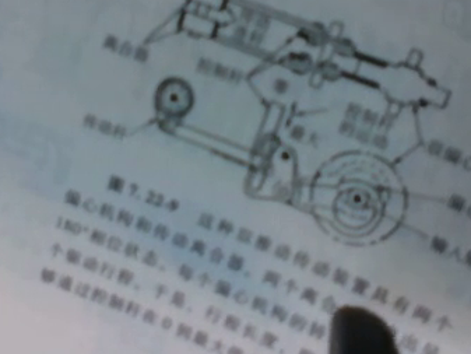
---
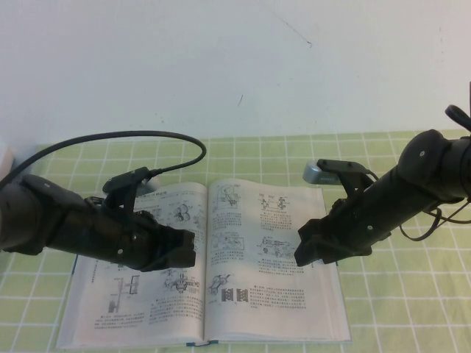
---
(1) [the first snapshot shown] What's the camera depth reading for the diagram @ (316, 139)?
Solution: 5.5 inches
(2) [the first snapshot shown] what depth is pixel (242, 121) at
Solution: 5.5 inches
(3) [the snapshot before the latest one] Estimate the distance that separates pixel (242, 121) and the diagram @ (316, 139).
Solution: 0.5 inches
